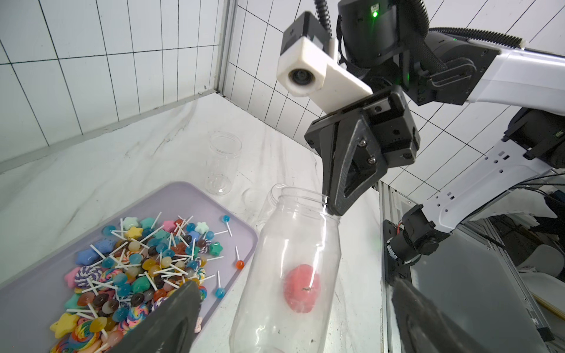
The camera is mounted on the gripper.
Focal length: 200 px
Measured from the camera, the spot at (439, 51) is 22.8 cm away.
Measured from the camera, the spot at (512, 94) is 25.0 cm away.
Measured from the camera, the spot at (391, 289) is 46.1 cm away.
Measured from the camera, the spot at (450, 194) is 41.9 cm away.
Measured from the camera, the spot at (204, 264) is 33.6 cm away.
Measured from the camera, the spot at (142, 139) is 46.1 cm away.
